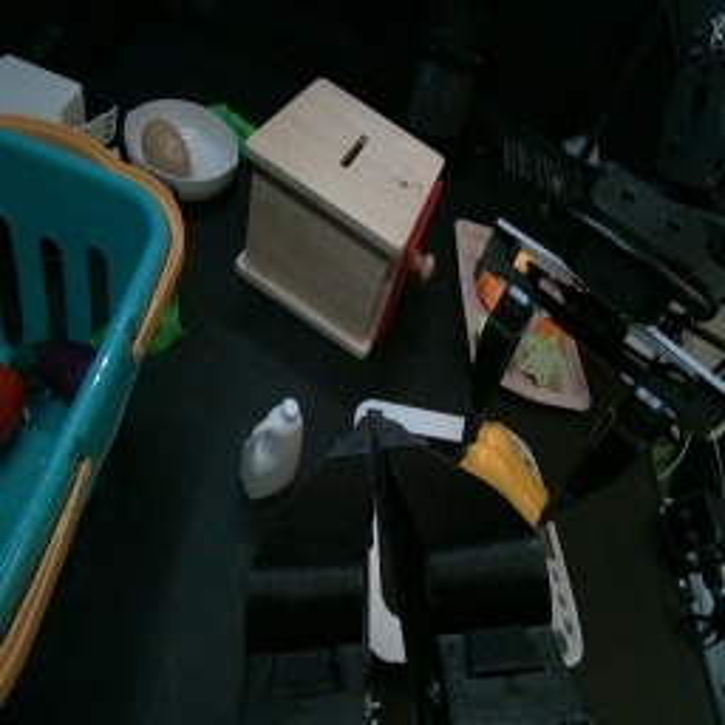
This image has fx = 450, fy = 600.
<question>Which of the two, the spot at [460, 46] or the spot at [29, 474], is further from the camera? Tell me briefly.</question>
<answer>It's the spot at [460, 46].</answer>
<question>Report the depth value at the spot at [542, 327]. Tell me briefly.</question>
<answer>Depth: 59.7 cm.</answer>
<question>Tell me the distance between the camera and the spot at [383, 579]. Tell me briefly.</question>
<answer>Roughly 35.0 cm from the viewpoint.</answer>
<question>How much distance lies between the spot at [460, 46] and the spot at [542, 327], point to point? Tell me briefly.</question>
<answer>33.6 cm</answer>
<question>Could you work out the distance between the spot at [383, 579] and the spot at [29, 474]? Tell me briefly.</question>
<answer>My estimate is 26.8 cm.</answer>
